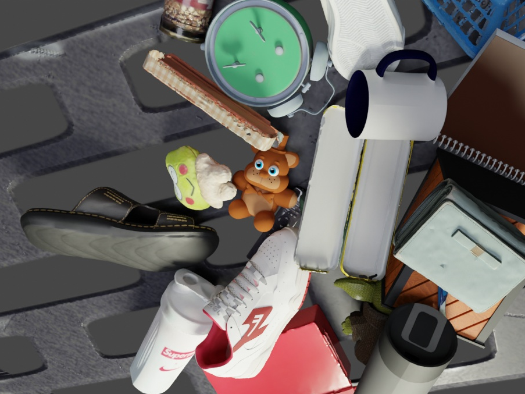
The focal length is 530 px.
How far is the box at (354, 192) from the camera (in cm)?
67.5
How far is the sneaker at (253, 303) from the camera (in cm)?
72.5
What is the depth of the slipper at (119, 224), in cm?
76.1
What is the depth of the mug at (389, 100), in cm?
61.9
